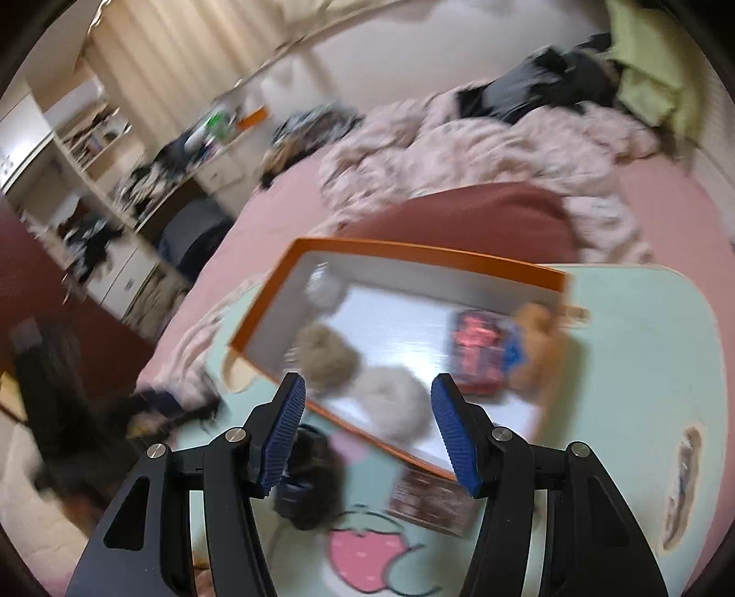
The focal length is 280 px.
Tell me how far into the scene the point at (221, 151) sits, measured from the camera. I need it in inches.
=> The camera is 44.7 in from the point at (221, 151).
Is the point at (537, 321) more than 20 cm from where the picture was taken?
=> no
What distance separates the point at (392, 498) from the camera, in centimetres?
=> Approximately 14.8 cm.
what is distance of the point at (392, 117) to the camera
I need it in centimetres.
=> About 74.0 cm from the camera.
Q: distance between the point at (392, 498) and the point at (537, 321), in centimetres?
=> Somewhere around 13.9 cm.
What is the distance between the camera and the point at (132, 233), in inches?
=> The point at (132, 233) sits about 53.2 in away.
